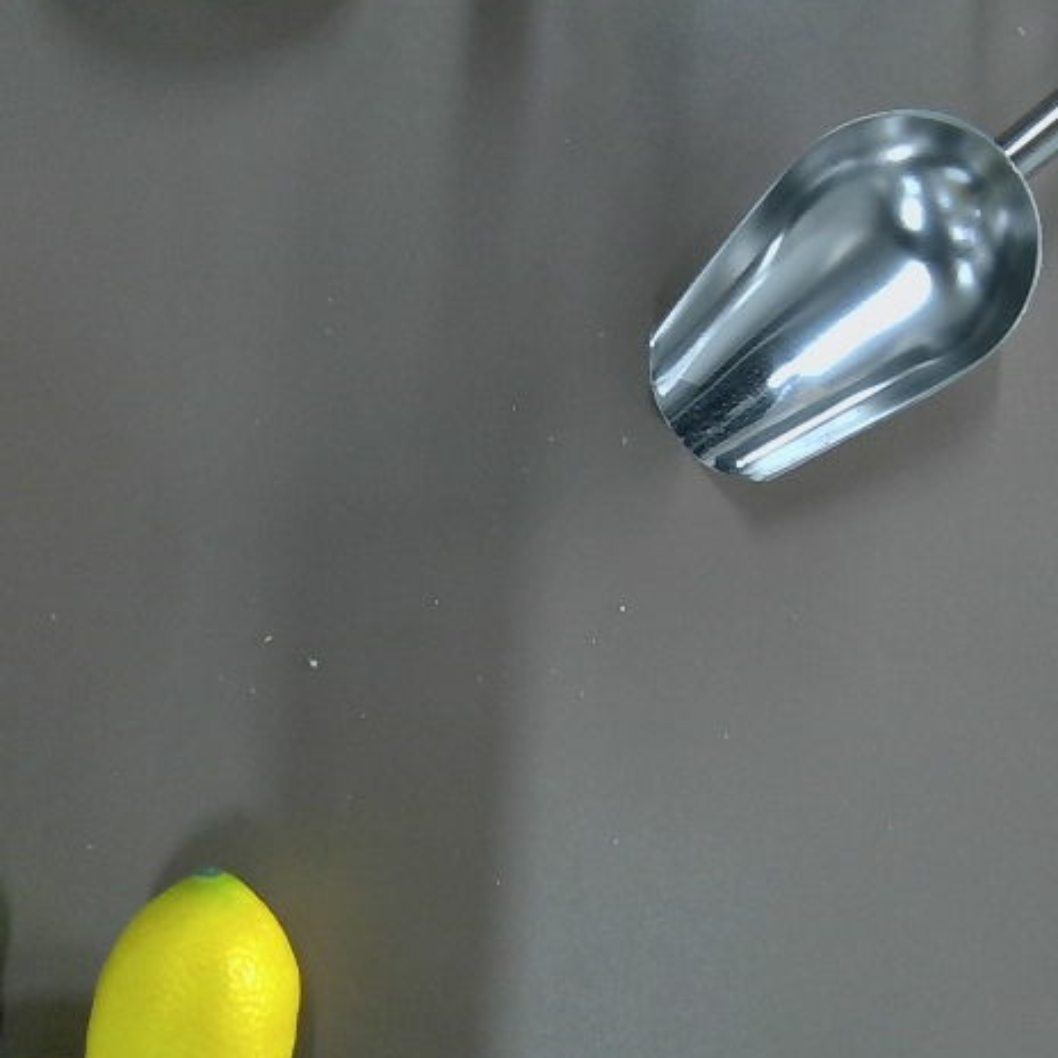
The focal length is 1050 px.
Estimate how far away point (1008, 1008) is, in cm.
38.8
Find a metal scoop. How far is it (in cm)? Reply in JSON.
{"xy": [876, 274], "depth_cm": 38.1}
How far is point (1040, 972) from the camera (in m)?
0.389
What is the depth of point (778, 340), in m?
0.383
